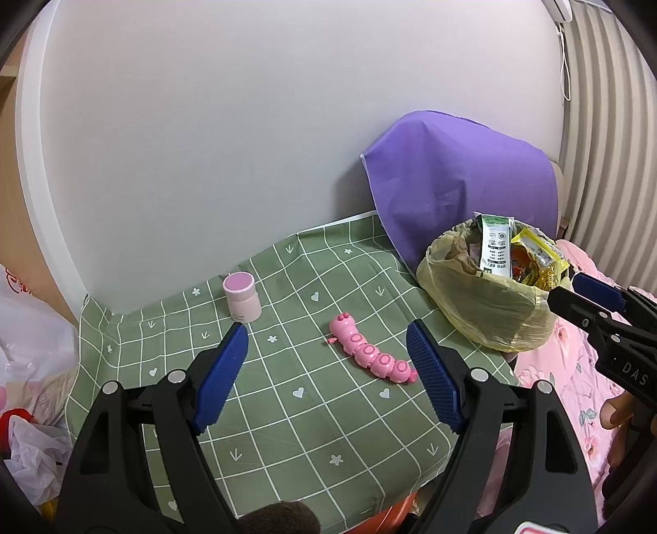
**Question:** Splitting the picture with one vertical line so the pink caterpillar toy and the pink jar land on different sides, which side gets the pink jar: left or right?
**Answer:** left

**Question:** Horizontally speaking, is the pink jar between the pink caterpillar toy and the left edge of the image?
**Answer:** yes

